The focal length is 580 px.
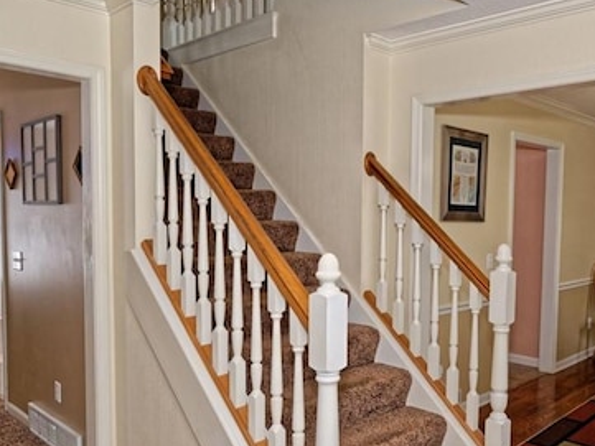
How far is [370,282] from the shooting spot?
315cm

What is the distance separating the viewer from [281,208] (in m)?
3.60

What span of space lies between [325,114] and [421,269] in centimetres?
101

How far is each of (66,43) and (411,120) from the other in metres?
1.66

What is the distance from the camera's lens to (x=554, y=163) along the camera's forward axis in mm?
4812

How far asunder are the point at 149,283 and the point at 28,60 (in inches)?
42.2

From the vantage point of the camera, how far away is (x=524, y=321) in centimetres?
506

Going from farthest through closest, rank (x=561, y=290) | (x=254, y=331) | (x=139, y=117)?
(x=561, y=290)
(x=139, y=117)
(x=254, y=331)

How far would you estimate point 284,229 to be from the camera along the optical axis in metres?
3.42

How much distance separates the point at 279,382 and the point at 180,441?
2.26 feet

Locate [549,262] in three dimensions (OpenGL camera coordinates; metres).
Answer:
(2.21, -0.35, -4.84)

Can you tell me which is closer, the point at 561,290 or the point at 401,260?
the point at 401,260

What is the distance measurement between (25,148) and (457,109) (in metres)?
2.67

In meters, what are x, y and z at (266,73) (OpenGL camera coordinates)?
(-0.18, 0.91, -3.67)

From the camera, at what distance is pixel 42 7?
272 cm

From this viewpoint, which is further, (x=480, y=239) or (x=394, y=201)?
(x=480, y=239)

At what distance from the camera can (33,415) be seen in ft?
12.4

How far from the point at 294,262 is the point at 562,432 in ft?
6.87

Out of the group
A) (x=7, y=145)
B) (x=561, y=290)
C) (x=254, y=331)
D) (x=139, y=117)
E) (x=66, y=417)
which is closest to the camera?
(x=254, y=331)

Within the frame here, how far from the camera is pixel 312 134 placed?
3361 mm

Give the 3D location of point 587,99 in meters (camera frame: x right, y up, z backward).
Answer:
(2.30, 0.98, -4.37)

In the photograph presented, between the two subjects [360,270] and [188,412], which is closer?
[188,412]

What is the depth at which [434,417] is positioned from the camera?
2.73 metres
